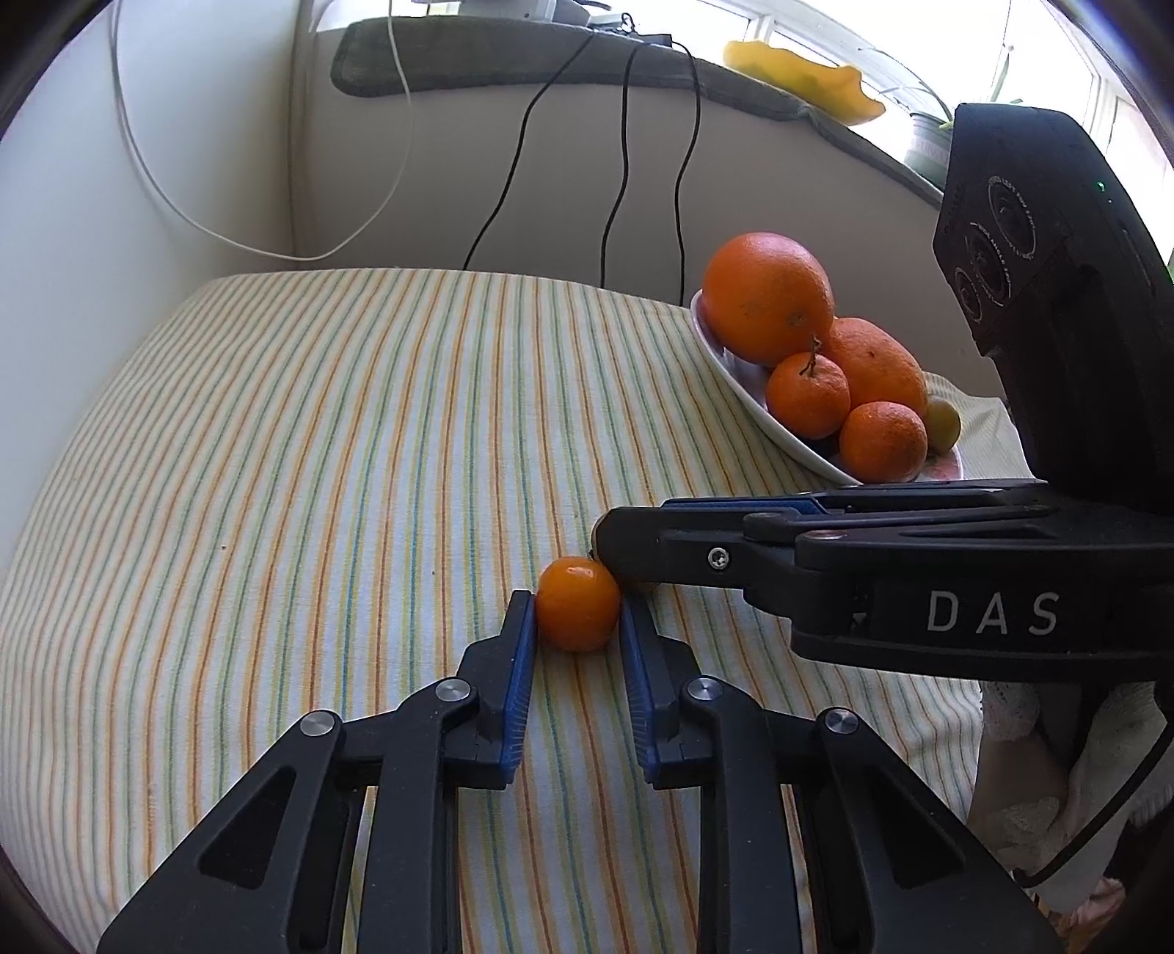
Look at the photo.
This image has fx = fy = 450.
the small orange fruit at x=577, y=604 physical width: 21 millimetres
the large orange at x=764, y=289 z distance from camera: 162 millimetres
